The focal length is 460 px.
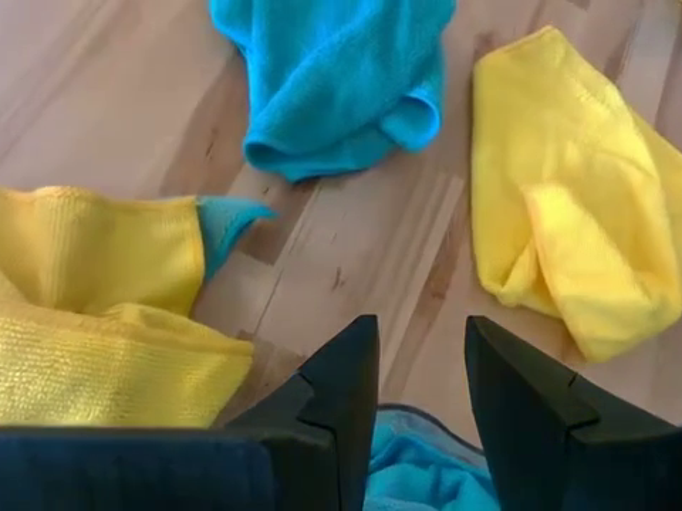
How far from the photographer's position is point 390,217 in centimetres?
29.7

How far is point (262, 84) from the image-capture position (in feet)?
0.93

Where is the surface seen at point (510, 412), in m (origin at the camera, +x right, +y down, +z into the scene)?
(0.029, 0.026, 0.075)

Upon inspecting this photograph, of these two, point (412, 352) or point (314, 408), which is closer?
point (314, 408)

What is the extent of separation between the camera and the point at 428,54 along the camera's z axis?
0.946 feet

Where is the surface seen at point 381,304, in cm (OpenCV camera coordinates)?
(2.5, 3.0, 28.2)

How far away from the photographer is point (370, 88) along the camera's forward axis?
274 mm

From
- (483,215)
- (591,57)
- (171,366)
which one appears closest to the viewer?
(171,366)

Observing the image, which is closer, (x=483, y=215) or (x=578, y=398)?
(x=578, y=398)

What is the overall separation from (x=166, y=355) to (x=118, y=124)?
0.523 ft

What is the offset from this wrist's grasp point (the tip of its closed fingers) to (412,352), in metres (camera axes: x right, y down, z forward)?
(0.023, 0.039, 0.169)

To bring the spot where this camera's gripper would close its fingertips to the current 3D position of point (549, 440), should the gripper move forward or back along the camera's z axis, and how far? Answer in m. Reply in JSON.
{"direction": "back", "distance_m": 0.046}

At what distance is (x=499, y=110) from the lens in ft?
1.05

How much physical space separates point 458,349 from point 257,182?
162mm

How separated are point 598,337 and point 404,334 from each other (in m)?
0.12

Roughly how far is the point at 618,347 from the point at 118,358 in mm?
269

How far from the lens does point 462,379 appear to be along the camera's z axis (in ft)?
0.91

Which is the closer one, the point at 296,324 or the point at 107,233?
the point at 107,233

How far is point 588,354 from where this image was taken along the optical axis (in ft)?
0.91

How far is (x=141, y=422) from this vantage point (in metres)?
0.18

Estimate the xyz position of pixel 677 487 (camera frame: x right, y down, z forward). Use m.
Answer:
(0.031, 0.021, 0.039)

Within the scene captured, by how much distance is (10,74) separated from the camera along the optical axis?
0.28 m

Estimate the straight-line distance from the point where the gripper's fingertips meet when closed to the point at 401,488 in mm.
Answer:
160

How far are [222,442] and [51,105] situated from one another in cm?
30.6

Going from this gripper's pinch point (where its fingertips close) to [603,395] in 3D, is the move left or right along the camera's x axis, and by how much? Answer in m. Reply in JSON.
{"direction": "right", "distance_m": 0.018}

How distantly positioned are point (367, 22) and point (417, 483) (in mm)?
263

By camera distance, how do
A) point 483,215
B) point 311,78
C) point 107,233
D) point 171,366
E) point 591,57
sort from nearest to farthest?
point 171,366 < point 107,233 < point 311,78 < point 483,215 < point 591,57
